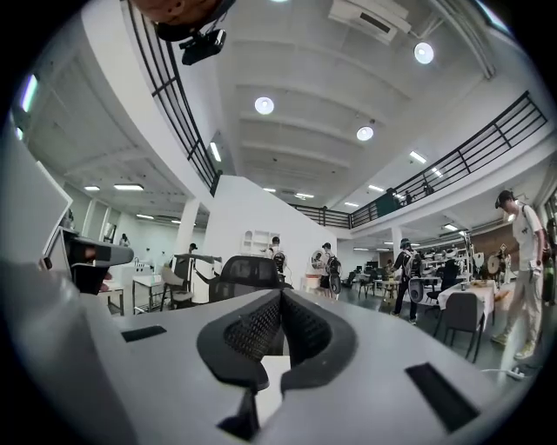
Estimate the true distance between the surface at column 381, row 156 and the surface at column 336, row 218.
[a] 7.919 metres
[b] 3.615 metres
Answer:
b
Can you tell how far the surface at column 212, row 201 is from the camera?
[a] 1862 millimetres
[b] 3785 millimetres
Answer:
b
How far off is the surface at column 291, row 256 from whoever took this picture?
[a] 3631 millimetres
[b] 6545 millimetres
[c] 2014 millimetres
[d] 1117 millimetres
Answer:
a
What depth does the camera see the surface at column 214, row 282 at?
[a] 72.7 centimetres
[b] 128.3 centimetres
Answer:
a
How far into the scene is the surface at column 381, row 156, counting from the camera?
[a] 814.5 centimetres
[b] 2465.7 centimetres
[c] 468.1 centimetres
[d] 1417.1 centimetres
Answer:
c
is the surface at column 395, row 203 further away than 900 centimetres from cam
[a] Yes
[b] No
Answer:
b
